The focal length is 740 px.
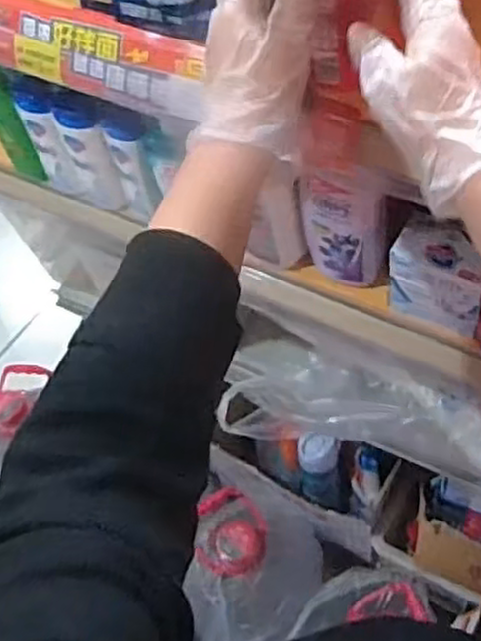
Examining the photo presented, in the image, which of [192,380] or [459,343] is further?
[459,343]

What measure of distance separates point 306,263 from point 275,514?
23.55 inches

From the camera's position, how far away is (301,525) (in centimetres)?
127.5

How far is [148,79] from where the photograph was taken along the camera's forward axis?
64.7 cm

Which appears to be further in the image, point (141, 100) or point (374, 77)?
point (141, 100)

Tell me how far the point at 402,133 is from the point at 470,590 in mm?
921

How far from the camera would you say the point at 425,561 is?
116.8 cm

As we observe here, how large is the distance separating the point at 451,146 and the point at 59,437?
275 mm

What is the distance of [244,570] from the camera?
46.33 inches

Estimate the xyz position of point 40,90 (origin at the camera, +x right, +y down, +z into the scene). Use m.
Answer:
(-0.215, -0.251, 0.820)

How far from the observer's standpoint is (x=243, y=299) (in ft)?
3.198

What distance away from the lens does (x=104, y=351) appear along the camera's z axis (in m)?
0.459

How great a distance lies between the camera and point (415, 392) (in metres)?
0.871

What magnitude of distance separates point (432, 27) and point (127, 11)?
12.75 inches

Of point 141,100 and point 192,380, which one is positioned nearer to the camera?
point 192,380

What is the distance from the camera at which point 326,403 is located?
0.914m

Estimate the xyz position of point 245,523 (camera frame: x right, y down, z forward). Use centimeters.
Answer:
(1.3, 32.3, 121.0)

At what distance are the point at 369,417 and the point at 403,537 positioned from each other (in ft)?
1.544

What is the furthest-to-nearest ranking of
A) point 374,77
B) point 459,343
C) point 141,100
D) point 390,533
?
point 390,533 > point 459,343 > point 141,100 > point 374,77

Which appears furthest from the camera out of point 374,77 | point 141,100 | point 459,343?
point 459,343

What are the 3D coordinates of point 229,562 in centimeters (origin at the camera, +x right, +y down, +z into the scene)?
(-1.2, 36.9, 116.9)

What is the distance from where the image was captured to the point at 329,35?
0.547 m

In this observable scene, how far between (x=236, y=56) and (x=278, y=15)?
0.042 meters
